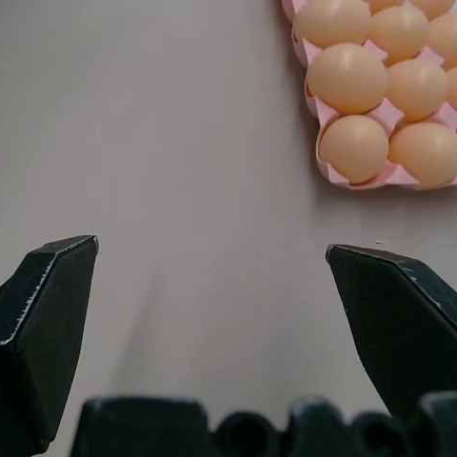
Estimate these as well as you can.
More than 0.02 meters wide: is that true of the smooth pale orange-tan egg at x=352, y=145? yes
Along the viewing direction, how far away is the egg carton at x=393, y=175? I need it in m. 0.216 meters
Where along the depth axis is the smooth pale orange-tan egg at x=352, y=145, counting from the camera? I need it in m. 0.211 meters
